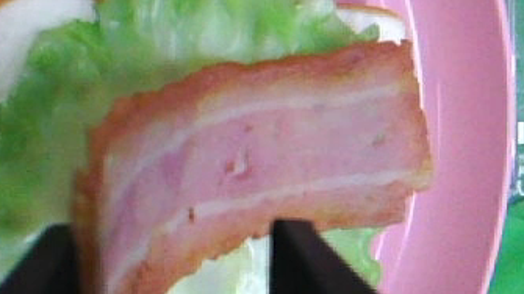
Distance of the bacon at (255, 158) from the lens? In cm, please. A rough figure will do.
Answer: roughly 17 centimetres
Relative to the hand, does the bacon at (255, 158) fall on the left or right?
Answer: right
